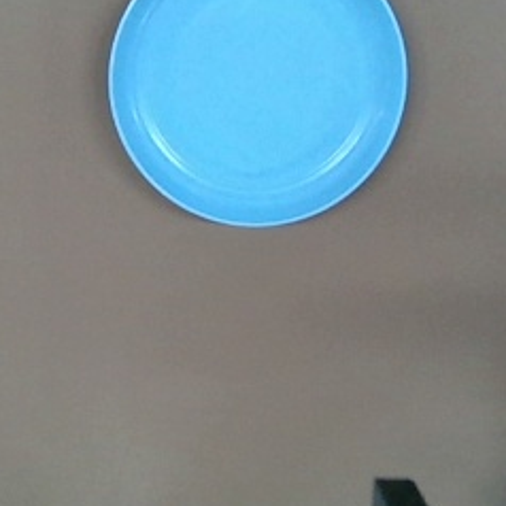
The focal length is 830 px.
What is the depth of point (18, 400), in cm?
64.0
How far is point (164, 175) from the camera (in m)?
0.571
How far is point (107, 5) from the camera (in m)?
0.556
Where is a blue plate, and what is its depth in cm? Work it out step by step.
Location: (260, 69)
Edges: (109, 78), (407, 78)
Size in the image = 407 − 109 = 298 px
Real size ≈ 19.8 cm
Depth = focal length × real size / size in the image = 830 × 19.8 / 298 = 55.1 cm
